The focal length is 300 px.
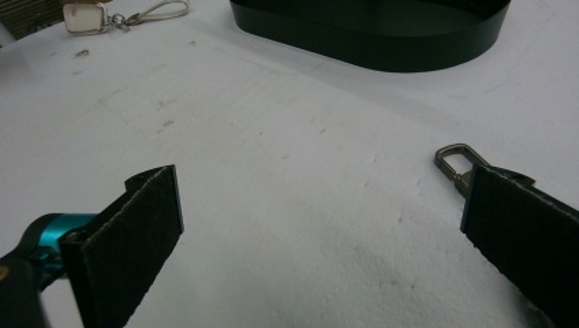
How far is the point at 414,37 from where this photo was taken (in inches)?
8.37

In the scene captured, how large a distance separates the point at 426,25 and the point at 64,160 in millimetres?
330

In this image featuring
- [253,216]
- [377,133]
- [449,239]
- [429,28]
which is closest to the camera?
[449,239]

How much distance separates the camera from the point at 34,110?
0.294 meters

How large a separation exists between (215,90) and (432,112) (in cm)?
17.6

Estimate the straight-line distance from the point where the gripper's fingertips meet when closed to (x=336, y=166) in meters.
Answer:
0.072

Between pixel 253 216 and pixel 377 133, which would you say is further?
pixel 377 133

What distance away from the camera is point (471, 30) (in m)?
0.210

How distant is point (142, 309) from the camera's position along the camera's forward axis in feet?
0.462

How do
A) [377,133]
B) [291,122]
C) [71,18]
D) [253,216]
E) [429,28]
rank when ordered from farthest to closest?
[71,18]
[429,28]
[291,122]
[377,133]
[253,216]

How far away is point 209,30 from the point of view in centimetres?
35.3

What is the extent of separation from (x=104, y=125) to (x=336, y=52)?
21.0 centimetres

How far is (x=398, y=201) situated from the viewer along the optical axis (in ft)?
0.518

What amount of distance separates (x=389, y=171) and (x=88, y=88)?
31.1 cm

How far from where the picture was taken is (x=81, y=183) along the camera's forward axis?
8.21 inches

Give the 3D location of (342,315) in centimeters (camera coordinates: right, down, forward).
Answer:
(2.3, 6.4, 12.6)

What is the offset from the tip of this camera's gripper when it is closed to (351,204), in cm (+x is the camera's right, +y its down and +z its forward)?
(2.5, 1.6, 4.9)

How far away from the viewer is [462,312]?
0.391ft

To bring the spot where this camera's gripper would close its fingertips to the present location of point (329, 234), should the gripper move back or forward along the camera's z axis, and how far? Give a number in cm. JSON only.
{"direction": "forward", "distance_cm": 3.9}

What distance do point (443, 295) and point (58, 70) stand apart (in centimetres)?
44.4

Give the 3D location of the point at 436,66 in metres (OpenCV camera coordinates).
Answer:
(0.113, -0.075, 0.226)

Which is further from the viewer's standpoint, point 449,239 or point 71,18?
point 71,18

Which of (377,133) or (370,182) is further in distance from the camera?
(377,133)

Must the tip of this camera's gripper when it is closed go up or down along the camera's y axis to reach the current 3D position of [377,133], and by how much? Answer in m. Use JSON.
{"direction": "up", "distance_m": 0.026}

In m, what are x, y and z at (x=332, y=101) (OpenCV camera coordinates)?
(0.033, -0.046, 0.224)

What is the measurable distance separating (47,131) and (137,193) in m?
0.264

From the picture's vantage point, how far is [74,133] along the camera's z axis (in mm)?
254
